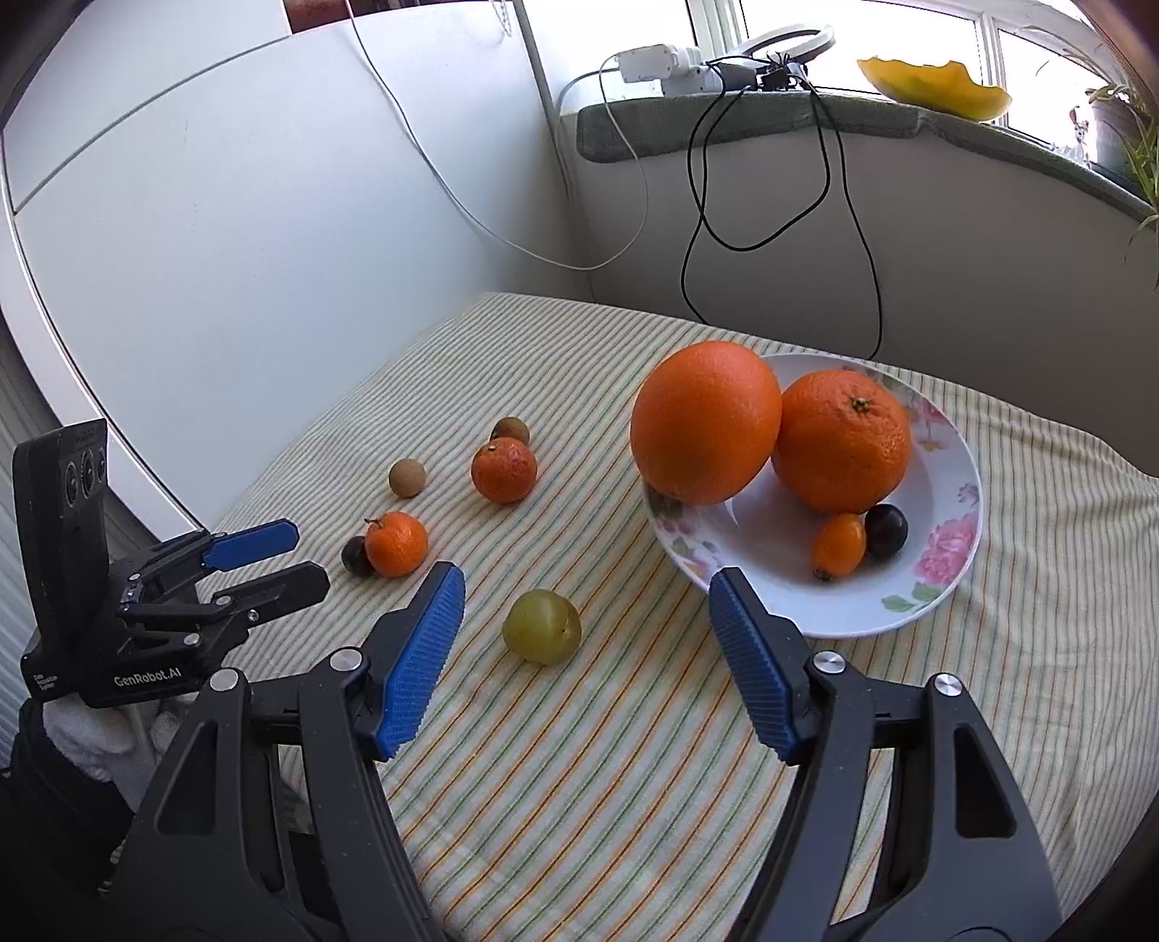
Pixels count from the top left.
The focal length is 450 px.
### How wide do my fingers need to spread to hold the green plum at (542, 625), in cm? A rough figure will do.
3

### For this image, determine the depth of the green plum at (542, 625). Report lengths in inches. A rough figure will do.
7

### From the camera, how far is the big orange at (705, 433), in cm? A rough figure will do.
17

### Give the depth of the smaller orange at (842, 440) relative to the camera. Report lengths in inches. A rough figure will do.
7

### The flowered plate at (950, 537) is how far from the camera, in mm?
149

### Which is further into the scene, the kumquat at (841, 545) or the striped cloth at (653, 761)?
kumquat

